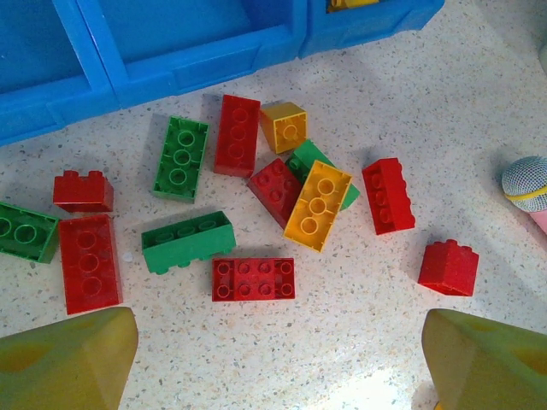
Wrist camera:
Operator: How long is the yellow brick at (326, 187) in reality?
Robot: My estimate is 6.2 centimetres.
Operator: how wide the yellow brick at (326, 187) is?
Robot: Just about 3.1 centimetres.
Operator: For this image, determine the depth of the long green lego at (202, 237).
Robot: I'd say 23.6 centimetres.
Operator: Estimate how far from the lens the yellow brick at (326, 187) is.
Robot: Roughly 25.5 centimetres.
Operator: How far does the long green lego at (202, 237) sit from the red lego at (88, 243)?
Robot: Approximately 7.9 centimetres.
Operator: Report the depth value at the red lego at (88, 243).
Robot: The depth is 23.0 centimetres.
